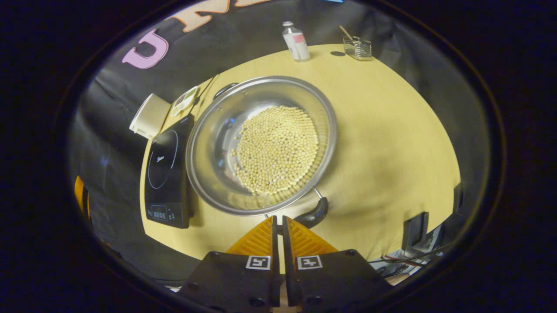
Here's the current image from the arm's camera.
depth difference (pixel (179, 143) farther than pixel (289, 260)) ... 23.4 cm
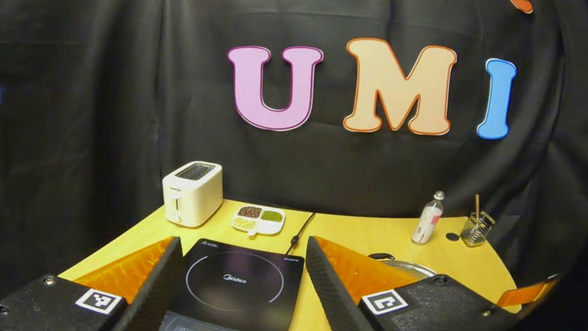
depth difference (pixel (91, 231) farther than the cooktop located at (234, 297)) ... 21.9 cm
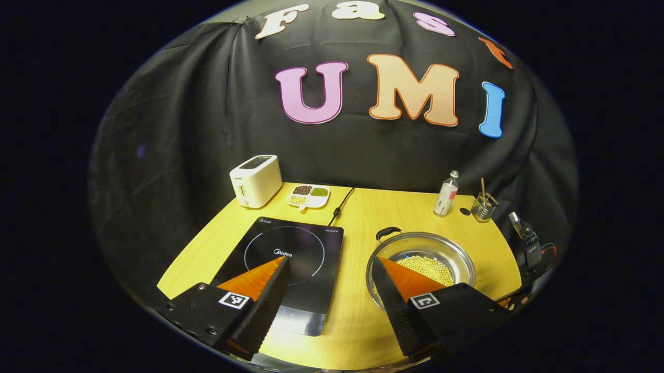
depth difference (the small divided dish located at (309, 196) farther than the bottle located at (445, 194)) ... 17.8 cm
